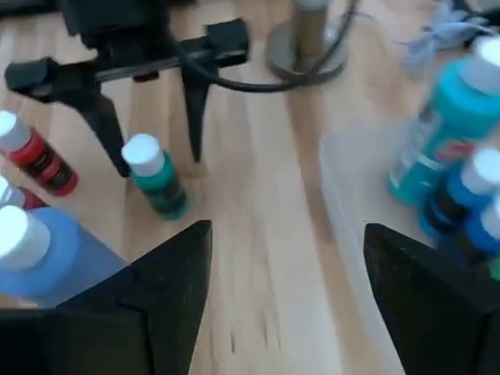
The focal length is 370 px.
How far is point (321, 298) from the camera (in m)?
0.306
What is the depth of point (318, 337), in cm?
29.2
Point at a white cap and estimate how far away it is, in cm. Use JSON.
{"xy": [9, 240], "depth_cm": 17.0}
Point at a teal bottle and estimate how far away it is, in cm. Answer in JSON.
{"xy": [147, 159], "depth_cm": 26.6}
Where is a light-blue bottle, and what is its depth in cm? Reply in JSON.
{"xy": [477, 94], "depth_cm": 22.8}
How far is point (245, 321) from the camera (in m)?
0.300
